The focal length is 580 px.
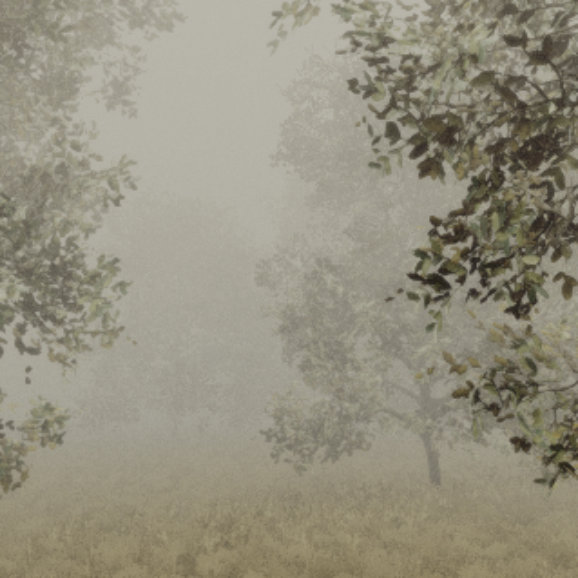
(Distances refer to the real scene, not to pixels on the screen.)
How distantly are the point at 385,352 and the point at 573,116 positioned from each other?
1312 cm

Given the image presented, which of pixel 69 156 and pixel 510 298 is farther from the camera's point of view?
pixel 69 156

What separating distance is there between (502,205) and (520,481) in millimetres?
17035

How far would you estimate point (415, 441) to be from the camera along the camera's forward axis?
33.5 m

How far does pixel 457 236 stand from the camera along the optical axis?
346 cm

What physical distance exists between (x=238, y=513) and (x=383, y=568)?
4.06 meters

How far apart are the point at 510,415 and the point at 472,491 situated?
12.5 m

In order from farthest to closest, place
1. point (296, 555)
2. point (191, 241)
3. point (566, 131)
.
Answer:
point (191, 241) → point (296, 555) → point (566, 131)

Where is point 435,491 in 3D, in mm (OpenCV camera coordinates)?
(3987, 5331, 16046)

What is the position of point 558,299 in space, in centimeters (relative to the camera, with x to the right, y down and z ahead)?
(797, 24, 1677)

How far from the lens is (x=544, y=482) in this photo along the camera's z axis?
15.2ft

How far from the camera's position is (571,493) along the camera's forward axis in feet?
51.0

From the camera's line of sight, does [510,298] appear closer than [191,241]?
Yes

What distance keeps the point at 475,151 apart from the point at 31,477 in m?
24.0

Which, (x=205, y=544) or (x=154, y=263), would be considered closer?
(x=205, y=544)

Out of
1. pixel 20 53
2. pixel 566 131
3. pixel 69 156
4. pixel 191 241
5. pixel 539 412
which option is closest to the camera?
pixel 566 131

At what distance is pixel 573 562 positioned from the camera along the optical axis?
32.9ft

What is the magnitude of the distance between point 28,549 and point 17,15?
975cm

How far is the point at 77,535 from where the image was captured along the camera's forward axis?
1234 cm
